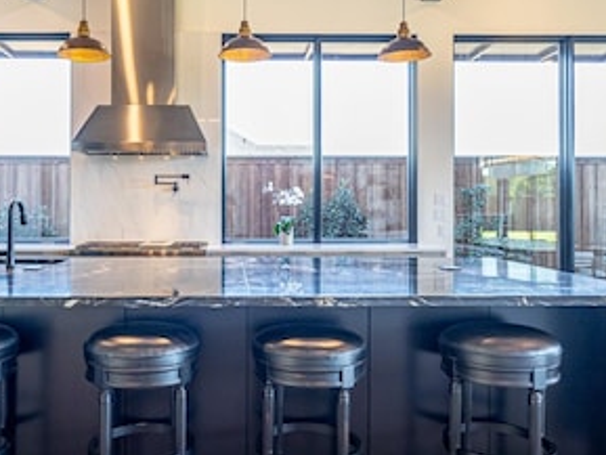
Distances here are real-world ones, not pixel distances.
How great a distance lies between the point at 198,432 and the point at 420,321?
3.45 feet

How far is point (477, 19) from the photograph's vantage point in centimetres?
553

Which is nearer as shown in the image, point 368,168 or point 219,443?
point 219,443

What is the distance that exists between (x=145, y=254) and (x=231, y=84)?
66.4 inches

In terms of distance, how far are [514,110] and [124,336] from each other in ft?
14.5

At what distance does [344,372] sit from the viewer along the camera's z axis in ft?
7.87

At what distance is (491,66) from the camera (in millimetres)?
5710

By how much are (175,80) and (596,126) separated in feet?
11.8

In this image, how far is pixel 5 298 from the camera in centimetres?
226

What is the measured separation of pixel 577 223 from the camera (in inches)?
227

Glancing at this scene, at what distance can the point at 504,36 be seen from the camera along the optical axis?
220 inches

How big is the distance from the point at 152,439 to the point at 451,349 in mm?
1270

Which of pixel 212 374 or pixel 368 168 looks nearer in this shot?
pixel 212 374

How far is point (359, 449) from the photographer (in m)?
2.65

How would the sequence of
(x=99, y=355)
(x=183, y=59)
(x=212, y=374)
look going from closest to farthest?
1. (x=99, y=355)
2. (x=212, y=374)
3. (x=183, y=59)

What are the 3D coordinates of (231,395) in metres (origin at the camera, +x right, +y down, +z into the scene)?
(-0.31, 0.71, 2.76)

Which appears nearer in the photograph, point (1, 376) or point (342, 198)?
point (1, 376)

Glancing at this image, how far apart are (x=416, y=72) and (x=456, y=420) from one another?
3.64m

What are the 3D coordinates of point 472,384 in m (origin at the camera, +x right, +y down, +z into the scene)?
(0.68, 0.64, 2.76)

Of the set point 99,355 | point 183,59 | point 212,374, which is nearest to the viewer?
point 99,355

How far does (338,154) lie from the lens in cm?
563

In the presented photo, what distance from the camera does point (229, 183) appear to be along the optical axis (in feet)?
18.0

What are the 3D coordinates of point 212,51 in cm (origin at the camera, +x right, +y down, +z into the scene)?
(-76, -147, 528)
